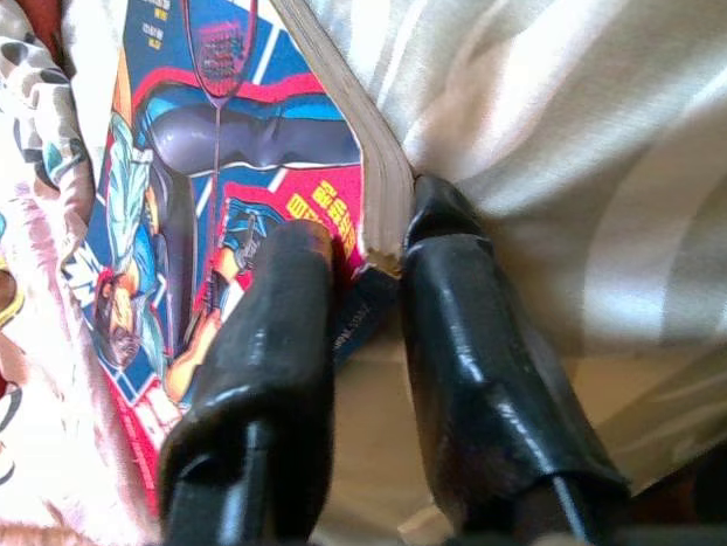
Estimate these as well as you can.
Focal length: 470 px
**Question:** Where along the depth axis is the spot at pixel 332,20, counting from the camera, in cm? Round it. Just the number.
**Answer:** 11

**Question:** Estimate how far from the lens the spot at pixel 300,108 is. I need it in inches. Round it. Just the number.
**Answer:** 5

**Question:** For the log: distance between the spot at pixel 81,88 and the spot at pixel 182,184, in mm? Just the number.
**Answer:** 197

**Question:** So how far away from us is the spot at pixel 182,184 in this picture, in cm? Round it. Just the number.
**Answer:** 17

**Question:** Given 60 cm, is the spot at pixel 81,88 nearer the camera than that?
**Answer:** yes

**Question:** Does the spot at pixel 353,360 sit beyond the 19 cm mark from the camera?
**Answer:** no

